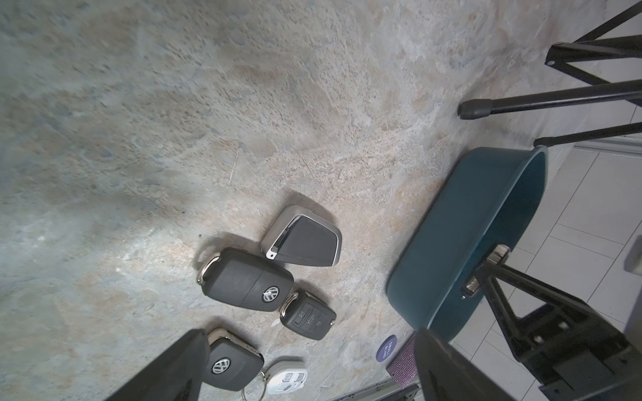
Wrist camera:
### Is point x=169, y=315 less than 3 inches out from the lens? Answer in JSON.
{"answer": false}

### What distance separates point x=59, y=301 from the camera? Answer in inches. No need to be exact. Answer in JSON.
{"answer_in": 4}

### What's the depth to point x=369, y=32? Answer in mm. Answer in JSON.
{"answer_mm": 148}

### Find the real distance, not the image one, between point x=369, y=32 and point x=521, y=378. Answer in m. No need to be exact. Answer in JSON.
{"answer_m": 0.91}

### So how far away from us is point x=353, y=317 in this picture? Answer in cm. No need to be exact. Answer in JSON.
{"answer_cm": 27}

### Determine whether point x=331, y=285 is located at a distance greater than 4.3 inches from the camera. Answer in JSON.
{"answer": true}

